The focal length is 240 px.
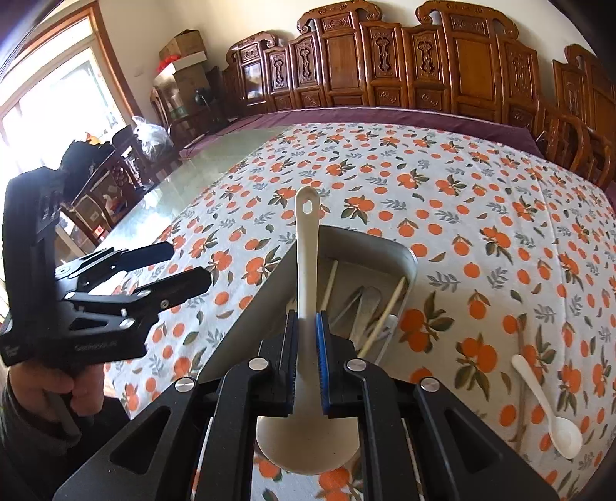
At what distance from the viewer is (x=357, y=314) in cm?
22.3

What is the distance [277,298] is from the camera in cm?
23.8

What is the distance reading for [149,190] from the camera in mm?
1048

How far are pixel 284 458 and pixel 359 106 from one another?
135.6 centimetres

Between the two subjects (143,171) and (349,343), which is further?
(143,171)

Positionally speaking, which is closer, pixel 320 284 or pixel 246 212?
pixel 320 284

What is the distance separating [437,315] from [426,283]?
4.0cm

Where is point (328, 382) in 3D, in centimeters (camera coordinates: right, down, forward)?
(0.8, 4.3, 7.5)

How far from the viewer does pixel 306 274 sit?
0.141 m

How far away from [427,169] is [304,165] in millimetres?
248

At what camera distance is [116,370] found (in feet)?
0.812

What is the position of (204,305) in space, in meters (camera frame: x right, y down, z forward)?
(-0.136, 0.059, 0.291)

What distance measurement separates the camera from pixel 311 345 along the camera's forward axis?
0.370 feet

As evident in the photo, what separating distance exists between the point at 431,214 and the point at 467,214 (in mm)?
57

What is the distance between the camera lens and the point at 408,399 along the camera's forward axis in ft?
0.217

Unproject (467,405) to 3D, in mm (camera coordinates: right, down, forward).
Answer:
(140, 126, 142)

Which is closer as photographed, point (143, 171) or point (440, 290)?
point (440, 290)

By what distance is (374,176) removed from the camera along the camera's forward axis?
14.98 inches

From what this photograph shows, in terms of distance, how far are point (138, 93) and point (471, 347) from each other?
8.263 ft

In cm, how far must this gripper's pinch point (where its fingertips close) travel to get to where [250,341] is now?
11.1

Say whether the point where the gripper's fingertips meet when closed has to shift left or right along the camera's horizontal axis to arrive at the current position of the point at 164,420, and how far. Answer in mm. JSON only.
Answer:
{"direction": "left", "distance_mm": 46}

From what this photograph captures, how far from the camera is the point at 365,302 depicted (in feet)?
0.763

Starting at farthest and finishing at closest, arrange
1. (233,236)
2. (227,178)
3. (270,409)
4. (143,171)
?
(143,171) → (227,178) → (233,236) → (270,409)

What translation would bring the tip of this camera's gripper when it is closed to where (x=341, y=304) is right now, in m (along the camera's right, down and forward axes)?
(0.035, 0.009, 0.113)

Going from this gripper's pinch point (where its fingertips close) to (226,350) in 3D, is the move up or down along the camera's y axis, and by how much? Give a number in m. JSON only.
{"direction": "down", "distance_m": 0.043}

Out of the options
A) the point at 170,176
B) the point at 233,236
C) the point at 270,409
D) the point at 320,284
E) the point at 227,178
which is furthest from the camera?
the point at 170,176
